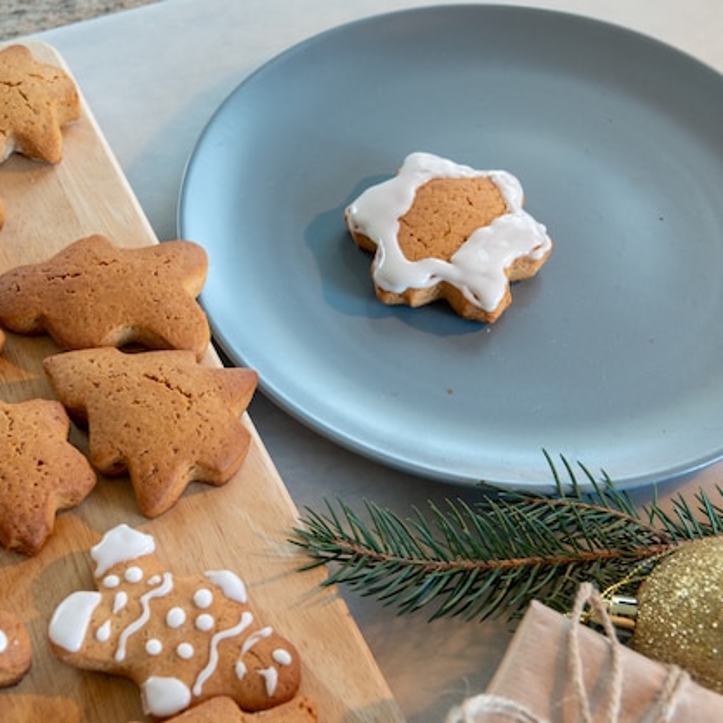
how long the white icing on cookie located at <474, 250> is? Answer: approx. 82 mm
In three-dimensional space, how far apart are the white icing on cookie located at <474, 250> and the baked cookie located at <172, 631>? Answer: approx. 213 mm
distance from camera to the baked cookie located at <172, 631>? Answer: approx. 503 mm
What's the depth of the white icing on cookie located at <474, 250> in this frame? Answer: approx. 626 mm
